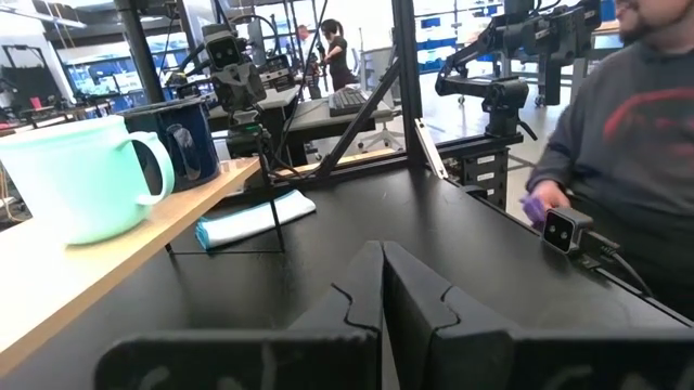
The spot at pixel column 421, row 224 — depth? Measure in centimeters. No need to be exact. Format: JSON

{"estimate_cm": 53}

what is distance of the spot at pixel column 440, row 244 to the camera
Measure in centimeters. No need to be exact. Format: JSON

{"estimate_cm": 47}

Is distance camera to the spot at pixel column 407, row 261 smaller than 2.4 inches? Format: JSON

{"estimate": false}

